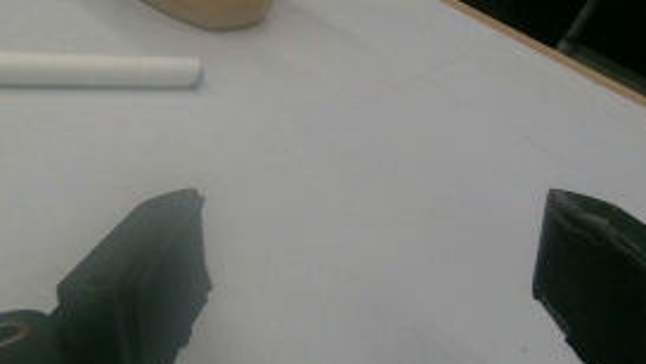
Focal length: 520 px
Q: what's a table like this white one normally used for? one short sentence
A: It's used for putting things on or working at.
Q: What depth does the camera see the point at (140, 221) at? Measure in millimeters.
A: 84 mm
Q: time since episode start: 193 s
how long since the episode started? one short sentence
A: It has been 193 s since the episode started.
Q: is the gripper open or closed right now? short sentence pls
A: The gripper is open.
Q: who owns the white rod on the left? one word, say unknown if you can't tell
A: Unknown
